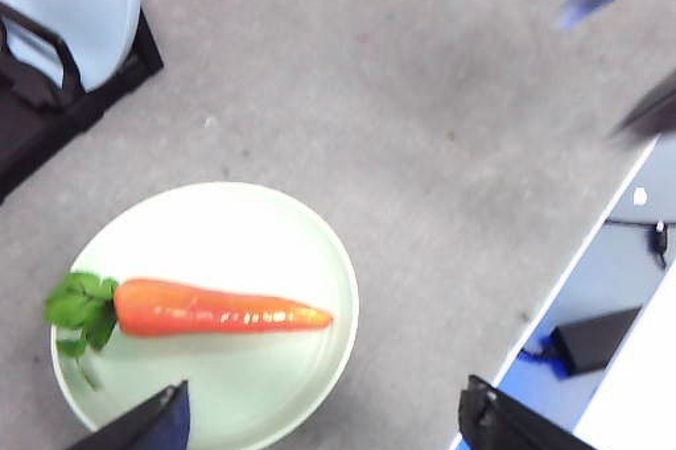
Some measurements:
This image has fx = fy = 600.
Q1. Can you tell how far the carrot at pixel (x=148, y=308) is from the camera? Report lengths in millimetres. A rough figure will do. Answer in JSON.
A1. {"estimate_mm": 390}

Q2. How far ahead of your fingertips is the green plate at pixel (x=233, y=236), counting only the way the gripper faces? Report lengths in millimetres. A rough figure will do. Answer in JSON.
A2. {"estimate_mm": 302}

